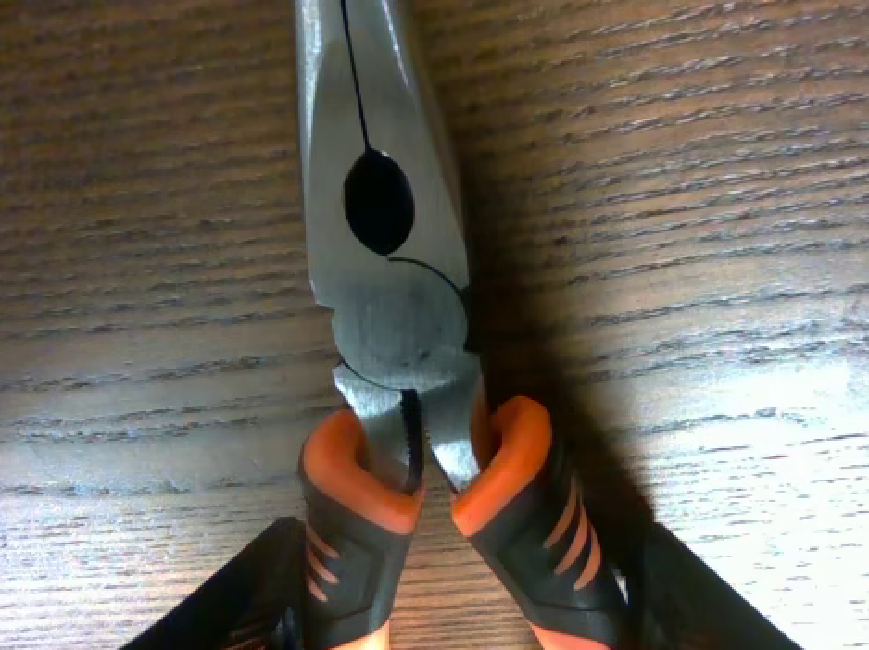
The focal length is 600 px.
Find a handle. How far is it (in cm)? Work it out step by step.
Pixel: (519, 515)
Endpoints: (488, 564), (589, 522)
Apparent size = √((589 - 488)² + (564 - 522)²) = 109 px
Physical size ≈ 1.5 cm
Distance = focal length · physical size / apparent size = 600 · 1.5 / 109 = 8.3 cm
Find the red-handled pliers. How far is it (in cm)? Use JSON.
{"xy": [384, 215], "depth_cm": 7.2}
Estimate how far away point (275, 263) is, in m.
0.083
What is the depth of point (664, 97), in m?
0.073
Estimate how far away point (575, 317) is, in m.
0.083
